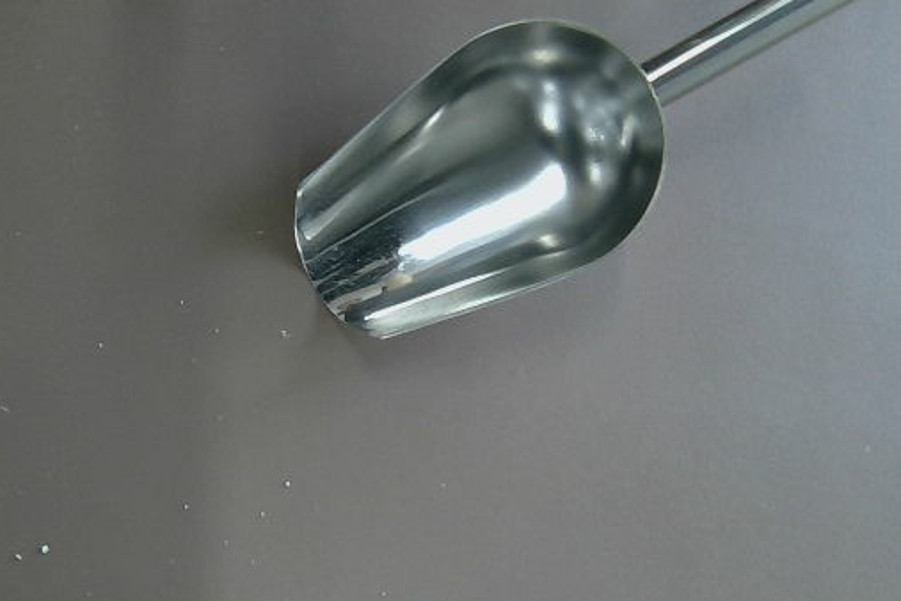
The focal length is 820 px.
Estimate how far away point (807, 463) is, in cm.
35.6
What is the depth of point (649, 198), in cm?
31.0
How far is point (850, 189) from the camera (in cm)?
35.8
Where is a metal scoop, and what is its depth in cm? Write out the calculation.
Location: (494, 171)
Edges: (518, 23), (652, 197)
Apparent span = √((652 − 518)² + (197 − 23)²) = 220 px
Real span ≈ 8.3 cm
Depth = focal length × real span ÷ apparent span = 820 × 8.3 ÷ 220 = 30.9 cm
